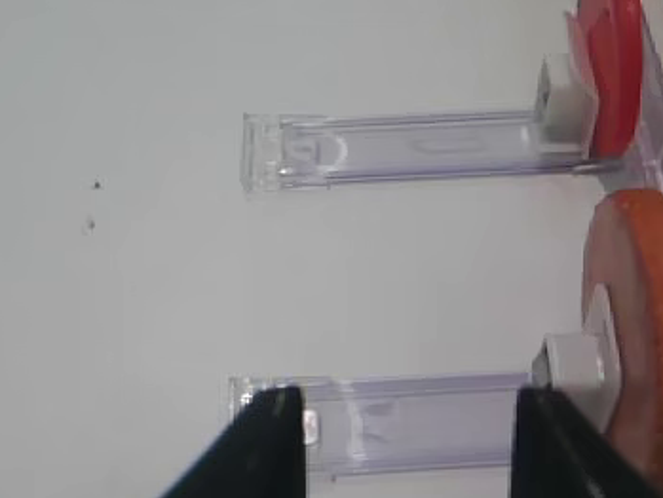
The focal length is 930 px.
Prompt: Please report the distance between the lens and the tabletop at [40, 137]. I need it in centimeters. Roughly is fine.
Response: 44

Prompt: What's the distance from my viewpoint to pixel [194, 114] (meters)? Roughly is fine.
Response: 0.44

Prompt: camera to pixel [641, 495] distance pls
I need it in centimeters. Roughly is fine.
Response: 9

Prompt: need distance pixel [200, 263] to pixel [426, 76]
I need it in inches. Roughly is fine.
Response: 5

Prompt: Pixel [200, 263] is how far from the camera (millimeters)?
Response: 393

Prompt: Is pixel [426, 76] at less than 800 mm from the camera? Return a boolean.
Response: True

